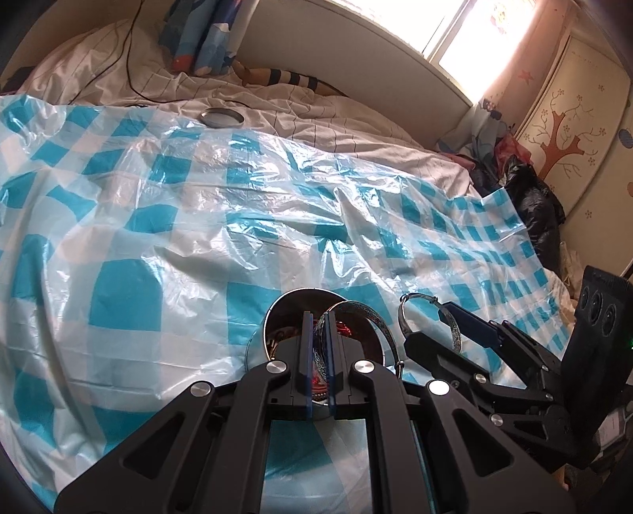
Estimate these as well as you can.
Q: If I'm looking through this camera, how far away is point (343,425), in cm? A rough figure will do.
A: 16 cm
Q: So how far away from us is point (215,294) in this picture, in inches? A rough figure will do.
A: 7 in
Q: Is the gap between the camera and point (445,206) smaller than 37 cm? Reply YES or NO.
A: NO
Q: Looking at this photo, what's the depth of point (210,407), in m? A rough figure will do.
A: 0.06 m
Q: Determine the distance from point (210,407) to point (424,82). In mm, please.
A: 1265 mm
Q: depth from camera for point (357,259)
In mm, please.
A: 312 mm
